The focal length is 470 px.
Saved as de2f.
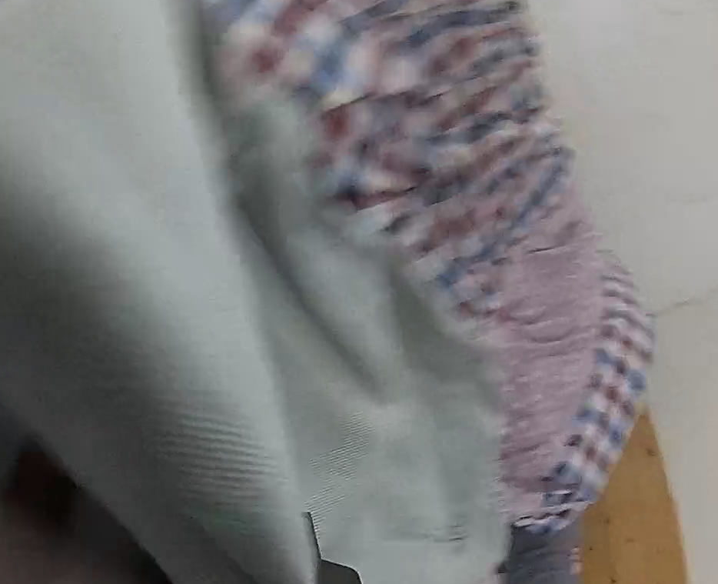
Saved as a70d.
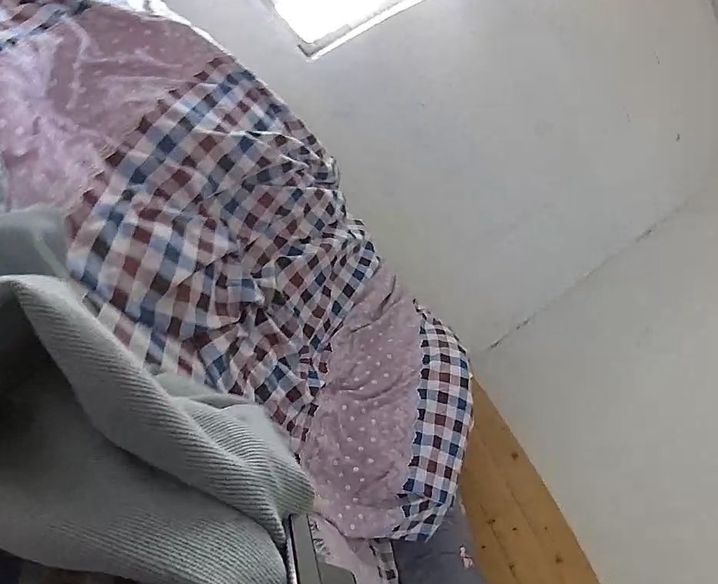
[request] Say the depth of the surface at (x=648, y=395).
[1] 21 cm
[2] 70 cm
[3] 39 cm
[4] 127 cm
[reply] [4]
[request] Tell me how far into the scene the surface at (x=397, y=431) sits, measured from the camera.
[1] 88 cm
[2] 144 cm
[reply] [1]
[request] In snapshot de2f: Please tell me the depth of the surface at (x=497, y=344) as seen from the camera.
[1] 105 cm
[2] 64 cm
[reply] [2]
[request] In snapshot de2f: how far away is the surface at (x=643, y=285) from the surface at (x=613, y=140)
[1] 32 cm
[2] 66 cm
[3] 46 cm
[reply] [3]
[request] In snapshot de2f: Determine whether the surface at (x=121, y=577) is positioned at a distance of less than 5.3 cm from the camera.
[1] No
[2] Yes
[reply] [1]
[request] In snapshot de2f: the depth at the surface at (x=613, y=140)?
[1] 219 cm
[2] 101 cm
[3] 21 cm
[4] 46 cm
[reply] [2]
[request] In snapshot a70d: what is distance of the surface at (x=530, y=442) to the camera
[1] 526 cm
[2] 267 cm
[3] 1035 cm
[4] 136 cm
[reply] [4]
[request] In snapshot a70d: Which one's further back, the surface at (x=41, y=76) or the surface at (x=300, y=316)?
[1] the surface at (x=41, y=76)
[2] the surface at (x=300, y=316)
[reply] [2]
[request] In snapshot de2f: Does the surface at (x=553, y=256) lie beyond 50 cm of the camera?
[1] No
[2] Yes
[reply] [2]
